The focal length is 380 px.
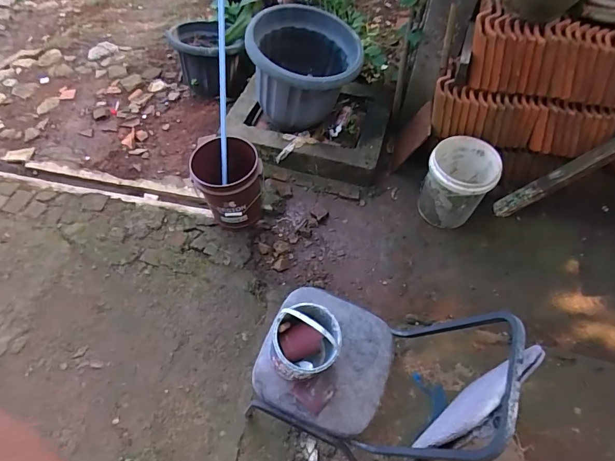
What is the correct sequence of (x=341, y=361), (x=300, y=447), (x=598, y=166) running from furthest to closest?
(x=598, y=166) → (x=300, y=447) → (x=341, y=361)

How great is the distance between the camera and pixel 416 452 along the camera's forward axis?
945 mm

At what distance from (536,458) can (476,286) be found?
68.4 cm

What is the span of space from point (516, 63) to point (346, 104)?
0.951m

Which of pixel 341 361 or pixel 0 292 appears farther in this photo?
pixel 0 292

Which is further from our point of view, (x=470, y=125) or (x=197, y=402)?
(x=470, y=125)

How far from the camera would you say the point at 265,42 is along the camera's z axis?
2062 millimetres

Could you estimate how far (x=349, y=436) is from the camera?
1.103m

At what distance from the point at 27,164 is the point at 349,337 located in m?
2.031

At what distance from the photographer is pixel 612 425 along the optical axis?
4.730 ft

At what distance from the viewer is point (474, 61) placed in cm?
157.3

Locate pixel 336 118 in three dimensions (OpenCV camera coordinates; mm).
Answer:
(166, -635, 2174)

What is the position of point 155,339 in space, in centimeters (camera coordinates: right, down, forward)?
(-65.2, 46.7, 165.3)

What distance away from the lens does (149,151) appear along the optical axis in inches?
88.42

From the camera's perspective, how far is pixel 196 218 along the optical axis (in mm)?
1969

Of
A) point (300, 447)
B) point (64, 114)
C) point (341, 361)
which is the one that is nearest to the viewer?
point (341, 361)

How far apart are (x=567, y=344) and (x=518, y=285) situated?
29.7 centimetres

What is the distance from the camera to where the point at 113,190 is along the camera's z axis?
6.775 ft

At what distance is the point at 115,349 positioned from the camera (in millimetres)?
1616

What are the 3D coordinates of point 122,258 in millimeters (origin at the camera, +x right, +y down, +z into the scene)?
(-886, 133, 1837)

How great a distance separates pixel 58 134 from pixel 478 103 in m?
2.293

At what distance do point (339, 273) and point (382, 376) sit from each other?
708mm

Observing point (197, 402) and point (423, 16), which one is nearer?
point (197, 402)
